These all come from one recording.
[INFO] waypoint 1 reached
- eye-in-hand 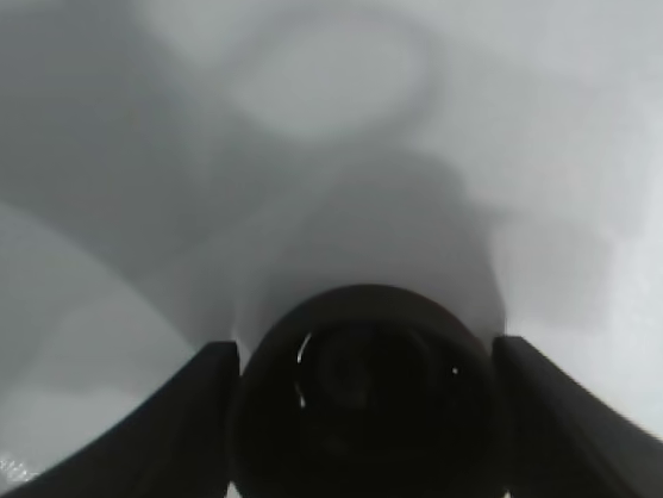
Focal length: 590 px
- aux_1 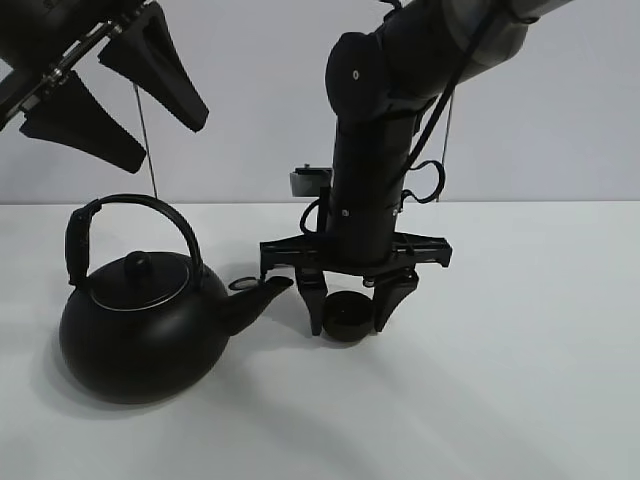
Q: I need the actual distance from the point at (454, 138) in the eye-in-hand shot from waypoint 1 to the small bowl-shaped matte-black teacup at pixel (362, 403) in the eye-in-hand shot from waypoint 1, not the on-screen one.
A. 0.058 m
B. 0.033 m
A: A
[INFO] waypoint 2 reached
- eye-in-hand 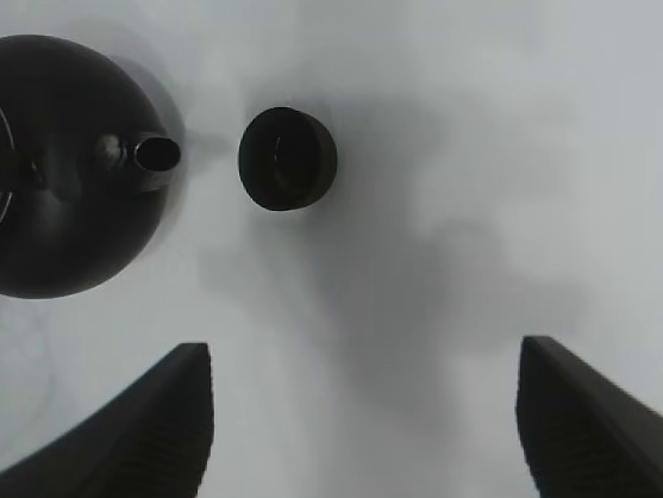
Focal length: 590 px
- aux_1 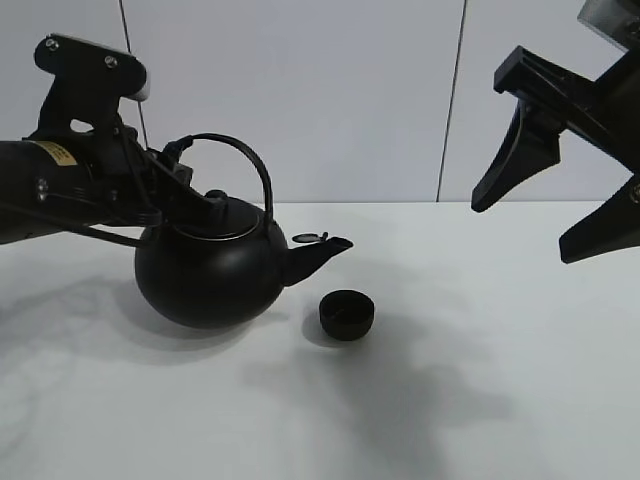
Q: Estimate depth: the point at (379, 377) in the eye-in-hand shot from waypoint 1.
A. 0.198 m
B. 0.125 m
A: B
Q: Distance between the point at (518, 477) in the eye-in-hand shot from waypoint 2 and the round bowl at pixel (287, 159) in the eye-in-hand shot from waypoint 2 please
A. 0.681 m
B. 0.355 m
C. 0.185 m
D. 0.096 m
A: C
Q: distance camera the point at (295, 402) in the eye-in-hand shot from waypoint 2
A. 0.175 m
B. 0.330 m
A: B
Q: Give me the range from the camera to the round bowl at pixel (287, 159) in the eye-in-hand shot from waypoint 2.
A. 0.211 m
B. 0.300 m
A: B
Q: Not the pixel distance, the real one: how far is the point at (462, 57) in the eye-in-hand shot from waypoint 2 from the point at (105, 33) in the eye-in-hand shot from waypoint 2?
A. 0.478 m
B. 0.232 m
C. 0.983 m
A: B
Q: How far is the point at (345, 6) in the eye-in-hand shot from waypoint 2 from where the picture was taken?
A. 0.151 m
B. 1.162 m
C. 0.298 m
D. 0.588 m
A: C
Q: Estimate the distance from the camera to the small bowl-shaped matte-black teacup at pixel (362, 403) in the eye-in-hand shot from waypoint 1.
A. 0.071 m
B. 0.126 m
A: B
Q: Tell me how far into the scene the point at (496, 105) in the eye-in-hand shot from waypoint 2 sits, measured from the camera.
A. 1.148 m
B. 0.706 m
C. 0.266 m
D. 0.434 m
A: C
